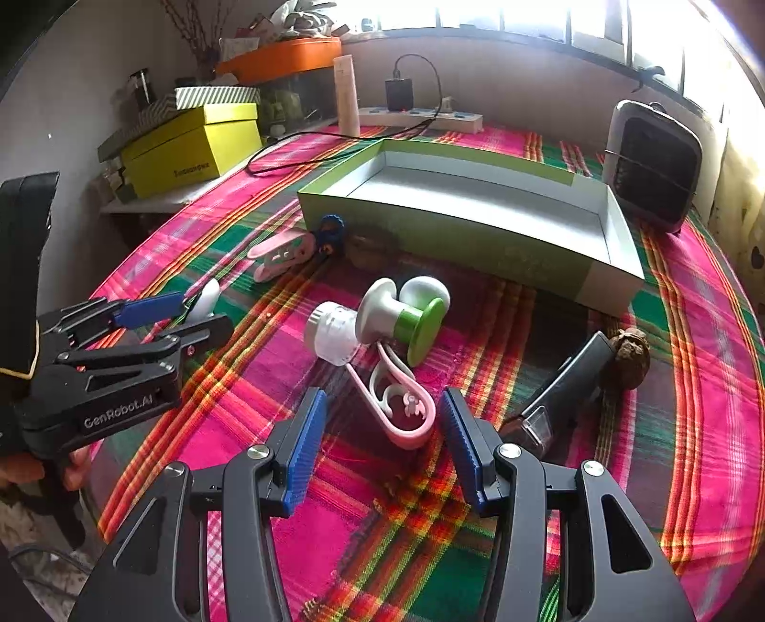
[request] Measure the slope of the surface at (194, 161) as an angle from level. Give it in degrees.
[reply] 87
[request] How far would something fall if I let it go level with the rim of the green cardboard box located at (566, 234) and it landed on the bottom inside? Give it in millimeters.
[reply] 34
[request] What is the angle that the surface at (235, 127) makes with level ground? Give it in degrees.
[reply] 87
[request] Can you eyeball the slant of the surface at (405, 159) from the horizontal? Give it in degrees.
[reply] 84
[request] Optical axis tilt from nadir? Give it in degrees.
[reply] 42
